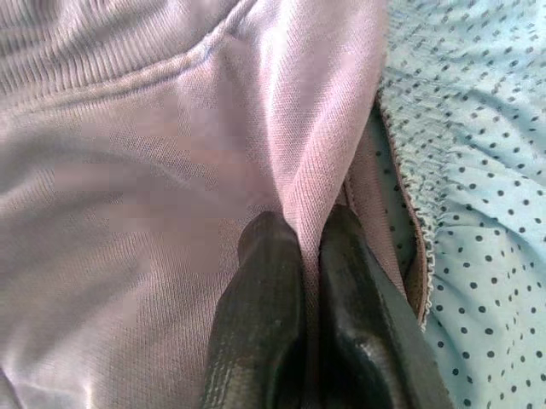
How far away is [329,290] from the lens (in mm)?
59

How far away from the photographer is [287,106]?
0.082 m

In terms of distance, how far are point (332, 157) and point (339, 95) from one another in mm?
15

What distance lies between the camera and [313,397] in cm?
7.0

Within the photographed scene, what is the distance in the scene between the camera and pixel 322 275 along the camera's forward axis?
63mm

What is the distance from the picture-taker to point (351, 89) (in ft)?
0.252

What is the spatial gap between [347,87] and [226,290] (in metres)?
0.051

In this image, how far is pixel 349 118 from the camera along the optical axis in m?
0.075

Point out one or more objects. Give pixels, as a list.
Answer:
- lilac garment (170, 169)

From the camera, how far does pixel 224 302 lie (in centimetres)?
6.7

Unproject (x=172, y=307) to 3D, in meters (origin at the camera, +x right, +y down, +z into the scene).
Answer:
(-0.025, 0.027, 0.086)

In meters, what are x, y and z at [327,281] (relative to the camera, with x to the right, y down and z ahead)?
(0.010, 0.014, 0.061)

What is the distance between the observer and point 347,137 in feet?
0.245
